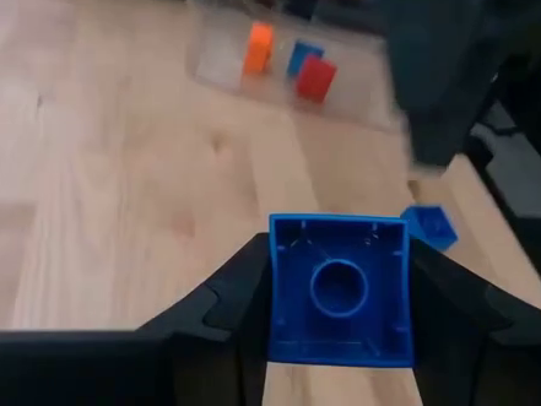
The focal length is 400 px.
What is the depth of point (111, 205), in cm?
25.5
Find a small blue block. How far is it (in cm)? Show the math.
Location: (339, 254)
Edges: (340, 364), (342, 216)
Size in the image = √((342 − 340)² + (364 − 216)²) = 148 px
Physical size ≈ 3.1 cm
Depth = focal length × physical size ÷ size in the image = 400 × 3.1 ÷ 148 = 8.4 cm
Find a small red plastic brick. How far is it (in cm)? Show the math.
Location: (318, 70)
Edges: (306, 99), (323, 59)
Size in the image = √((323 − 306)² + (99 − 59)²) = 43 px
Physical size ≈ 4.0 cm
Depth = focal length × physical size ÷ size in the image = 400 × 4.0 ÷ 43 = 37.2 cm
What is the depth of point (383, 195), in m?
0.34
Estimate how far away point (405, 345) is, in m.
0.09
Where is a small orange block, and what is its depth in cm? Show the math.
Location: (260, 38)
Edges: (254, 72), (265, 23)
Size in the image = √((265 − 254)² + (72 − 23)²) = 50 px
Physical size ≈ 4.8 cm
Depth = focal length × physical size ÷ size in the image = 400 × 4.8 ÷ 50 = 38.4 cm
